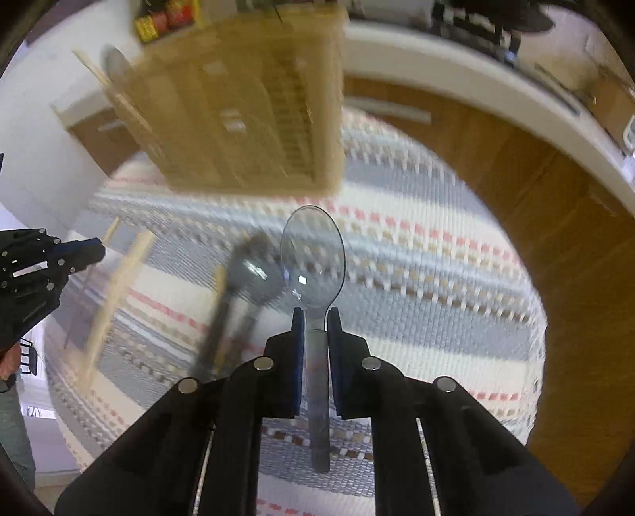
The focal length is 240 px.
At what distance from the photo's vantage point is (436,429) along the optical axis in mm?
55

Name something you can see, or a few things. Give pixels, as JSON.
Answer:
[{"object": "clear spoon", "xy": [312, 262]}]

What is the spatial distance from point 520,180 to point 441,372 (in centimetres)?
36.2

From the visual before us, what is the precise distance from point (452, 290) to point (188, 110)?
237 millimetres

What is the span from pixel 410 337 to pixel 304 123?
164 mm

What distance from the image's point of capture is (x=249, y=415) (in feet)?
0.184

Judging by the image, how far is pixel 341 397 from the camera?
0.070 m

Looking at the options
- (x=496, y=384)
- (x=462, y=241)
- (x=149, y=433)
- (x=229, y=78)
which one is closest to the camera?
(x=149, y=433)

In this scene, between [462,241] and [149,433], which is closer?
[149,433]

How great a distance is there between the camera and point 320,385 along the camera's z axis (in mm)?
108

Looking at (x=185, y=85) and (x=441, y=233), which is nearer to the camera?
(x=185, y=85)

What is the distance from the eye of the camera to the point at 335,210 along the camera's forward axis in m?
0.206

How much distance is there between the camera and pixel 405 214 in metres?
0.201

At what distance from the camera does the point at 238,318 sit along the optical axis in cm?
17.3

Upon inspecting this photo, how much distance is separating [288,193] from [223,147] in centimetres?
7.0

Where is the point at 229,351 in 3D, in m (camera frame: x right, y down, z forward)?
(-0.065, 0.069, 0.164)

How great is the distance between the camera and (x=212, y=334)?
169mm

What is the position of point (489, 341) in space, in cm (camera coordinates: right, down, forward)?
(14.0, 6.7, 15.3)
